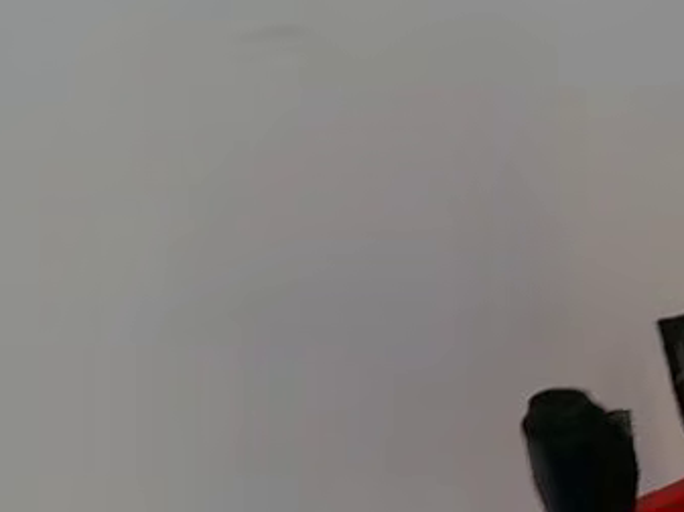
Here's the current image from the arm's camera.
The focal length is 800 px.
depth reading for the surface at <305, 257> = 45 cm
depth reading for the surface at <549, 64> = 45 cm
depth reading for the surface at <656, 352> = 50 cm
